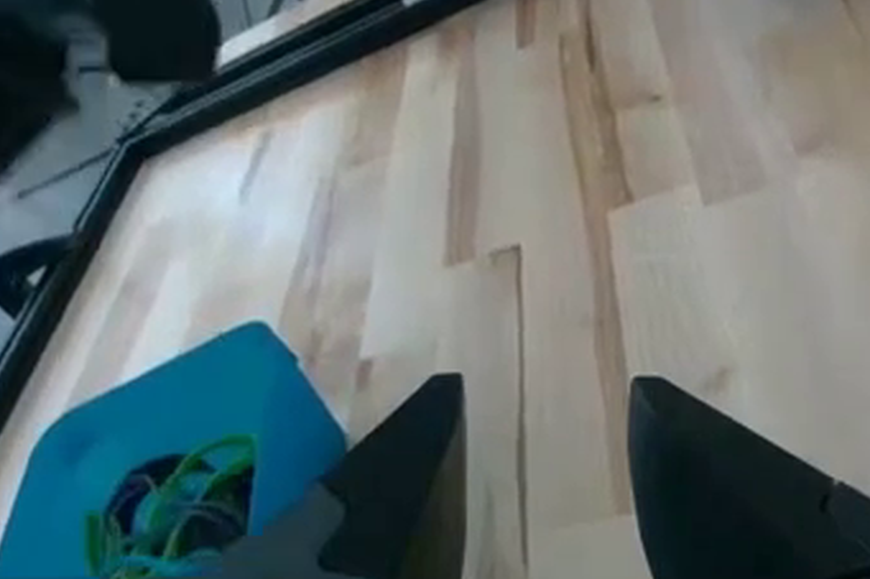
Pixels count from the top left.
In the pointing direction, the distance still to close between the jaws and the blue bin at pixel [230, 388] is 21.6 cm.
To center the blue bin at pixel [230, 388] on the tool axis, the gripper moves 11.5 cm to the left and 11.3 cm down.
